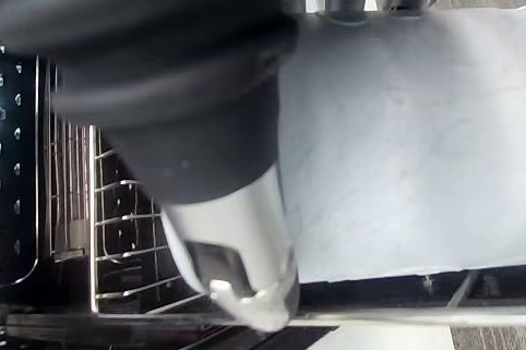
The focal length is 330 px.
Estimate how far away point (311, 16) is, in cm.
9.9
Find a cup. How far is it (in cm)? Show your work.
Pixel: (464, 147)
Endpoints: (465, 10), (476, 268)
Apparent size = sqrt((476 - 465)**2 + (268 - 10)**2) = 258 px
Real size ~ 7.7 cm
Depth = focal length * real size / apparent size = 330 * 7.7 / 258 = 9.8 cm
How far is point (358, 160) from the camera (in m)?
0.092
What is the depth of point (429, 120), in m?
0.094
